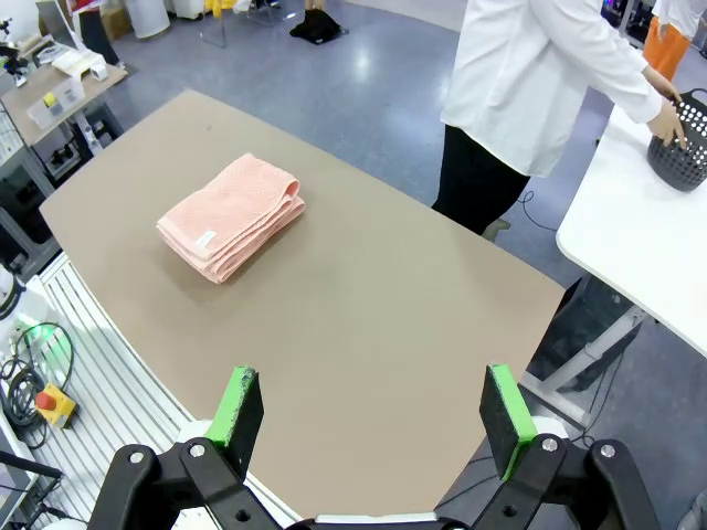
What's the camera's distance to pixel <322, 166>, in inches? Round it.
about 34 in

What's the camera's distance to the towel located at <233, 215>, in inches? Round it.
about 29 in

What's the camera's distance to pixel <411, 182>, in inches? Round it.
about 80 in

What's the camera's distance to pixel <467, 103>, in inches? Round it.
about 31 in

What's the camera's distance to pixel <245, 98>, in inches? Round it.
about 99 in

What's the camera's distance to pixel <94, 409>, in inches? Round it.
about 28 in

